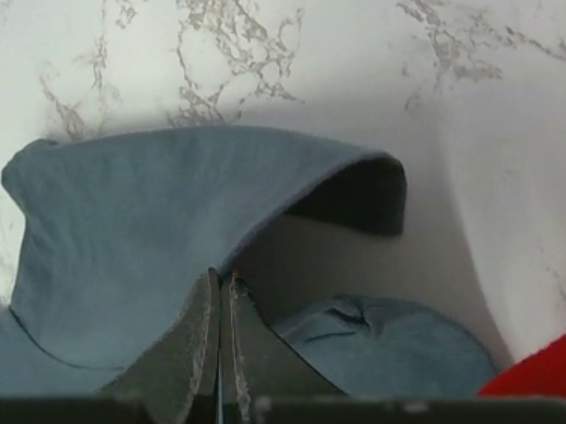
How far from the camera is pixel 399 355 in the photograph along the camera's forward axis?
217 millimetres

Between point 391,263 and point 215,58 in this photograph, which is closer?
point 391,263

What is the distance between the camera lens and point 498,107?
0.205m

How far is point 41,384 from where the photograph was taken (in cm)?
32.0

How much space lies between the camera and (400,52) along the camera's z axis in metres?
0.218

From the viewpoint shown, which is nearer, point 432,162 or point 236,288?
point 236,288

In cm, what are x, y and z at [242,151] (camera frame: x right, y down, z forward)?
(-1.7, -2.5, 24.0)

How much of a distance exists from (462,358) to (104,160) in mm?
178

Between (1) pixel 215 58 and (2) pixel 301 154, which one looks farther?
(1) pixel 215 58

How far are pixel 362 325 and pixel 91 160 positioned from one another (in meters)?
0.151

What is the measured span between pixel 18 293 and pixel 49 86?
11.6cm

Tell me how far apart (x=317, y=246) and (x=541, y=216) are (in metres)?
0.081

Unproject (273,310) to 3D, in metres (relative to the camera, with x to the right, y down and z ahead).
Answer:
(-0.004, 0.041, 0.249)

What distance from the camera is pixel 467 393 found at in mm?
205

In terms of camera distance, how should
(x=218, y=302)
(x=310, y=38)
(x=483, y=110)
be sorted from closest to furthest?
(x=218, y=302) < (x=483, y=110) < (x=310, y=38)

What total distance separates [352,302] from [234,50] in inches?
4.51

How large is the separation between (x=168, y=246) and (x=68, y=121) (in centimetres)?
9.1

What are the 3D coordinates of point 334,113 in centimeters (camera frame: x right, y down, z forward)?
(1.9, -3.8, 23.1)

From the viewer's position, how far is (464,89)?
209mm

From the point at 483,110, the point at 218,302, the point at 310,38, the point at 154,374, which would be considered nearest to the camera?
the point at 154,374

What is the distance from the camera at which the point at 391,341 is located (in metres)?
0.218

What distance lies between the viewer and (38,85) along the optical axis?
303 millimetres

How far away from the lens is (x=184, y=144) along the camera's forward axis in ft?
0.840
